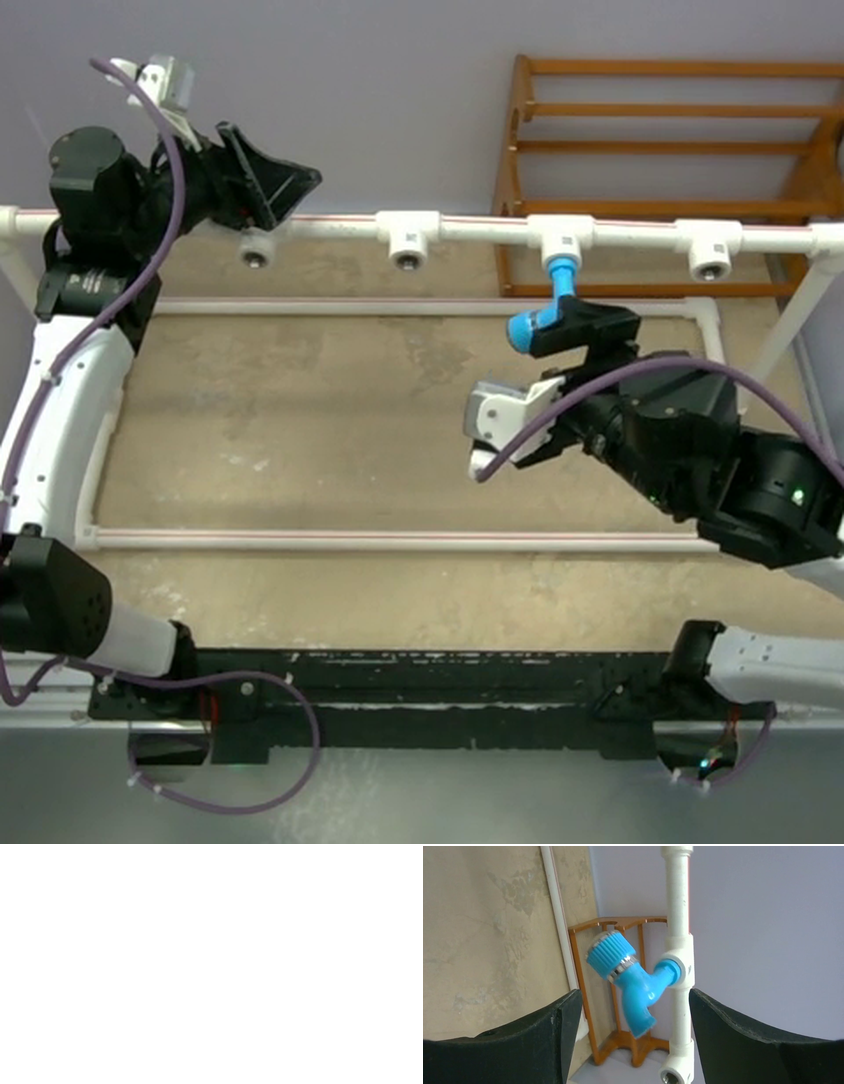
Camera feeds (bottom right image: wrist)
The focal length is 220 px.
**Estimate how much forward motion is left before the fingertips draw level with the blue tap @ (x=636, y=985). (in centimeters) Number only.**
1.1

